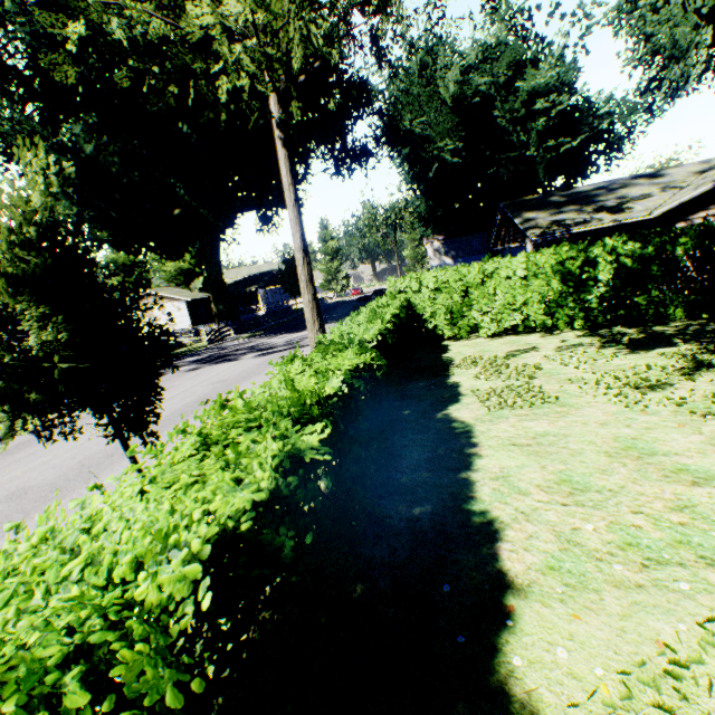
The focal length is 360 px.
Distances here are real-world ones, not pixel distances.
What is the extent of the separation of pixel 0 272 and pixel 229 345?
940 inches

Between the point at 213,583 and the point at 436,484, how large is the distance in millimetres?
4111

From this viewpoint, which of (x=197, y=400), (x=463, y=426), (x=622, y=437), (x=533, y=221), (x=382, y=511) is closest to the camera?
(x=382, y=511)

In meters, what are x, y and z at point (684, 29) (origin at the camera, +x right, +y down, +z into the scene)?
(16.20, -16.25, 17.72)

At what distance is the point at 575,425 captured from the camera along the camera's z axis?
20.9 feet

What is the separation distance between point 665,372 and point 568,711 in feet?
25.5

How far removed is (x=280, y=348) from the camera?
21.6 metres

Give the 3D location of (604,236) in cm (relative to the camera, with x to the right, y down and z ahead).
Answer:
(1416, -693, 2045)

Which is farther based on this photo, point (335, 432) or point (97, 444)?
point (97, 444)

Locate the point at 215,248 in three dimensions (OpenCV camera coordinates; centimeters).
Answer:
(-1357, -1038, 3406)

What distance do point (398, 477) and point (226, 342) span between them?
26.7 meters

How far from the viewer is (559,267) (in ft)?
40.5

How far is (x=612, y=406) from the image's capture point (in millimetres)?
6809

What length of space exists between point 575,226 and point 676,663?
53.1 feet

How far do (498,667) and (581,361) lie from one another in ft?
28.4

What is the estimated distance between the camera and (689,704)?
243cm

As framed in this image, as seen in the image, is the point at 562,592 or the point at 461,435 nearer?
the point at 562,592

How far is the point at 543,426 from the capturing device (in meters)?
6.54

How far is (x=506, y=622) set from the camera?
10.5 ft

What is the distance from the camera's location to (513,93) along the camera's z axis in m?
35.5

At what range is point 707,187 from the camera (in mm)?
13758

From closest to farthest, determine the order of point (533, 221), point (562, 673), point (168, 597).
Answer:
point (168, 597), point (562, 673), point (533, 221)

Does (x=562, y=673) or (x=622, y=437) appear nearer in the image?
(x=562, y=673)
